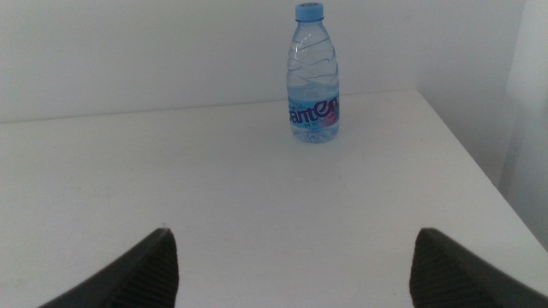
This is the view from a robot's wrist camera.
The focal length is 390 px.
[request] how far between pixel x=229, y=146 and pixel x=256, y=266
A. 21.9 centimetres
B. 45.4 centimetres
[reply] A. 21.9 centimetres
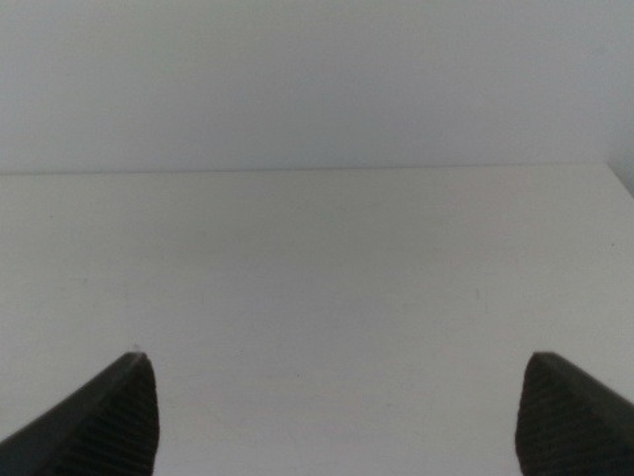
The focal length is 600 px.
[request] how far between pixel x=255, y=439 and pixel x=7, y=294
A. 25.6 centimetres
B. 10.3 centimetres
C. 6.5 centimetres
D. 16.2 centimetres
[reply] A. 25.6 centimetres
